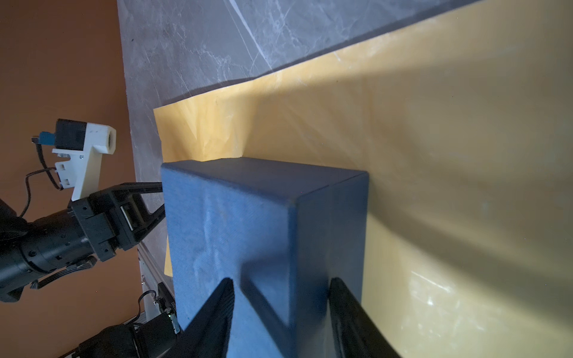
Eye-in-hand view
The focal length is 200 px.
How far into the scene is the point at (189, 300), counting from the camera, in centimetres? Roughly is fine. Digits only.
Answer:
14
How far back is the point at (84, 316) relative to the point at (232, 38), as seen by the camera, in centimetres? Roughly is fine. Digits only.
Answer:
37
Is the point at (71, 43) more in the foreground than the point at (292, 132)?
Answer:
No.
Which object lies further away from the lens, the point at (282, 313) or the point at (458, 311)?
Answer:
point at (458, 311)
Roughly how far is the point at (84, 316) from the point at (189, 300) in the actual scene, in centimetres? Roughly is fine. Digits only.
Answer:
71
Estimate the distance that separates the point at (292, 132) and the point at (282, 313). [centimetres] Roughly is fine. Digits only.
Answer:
11
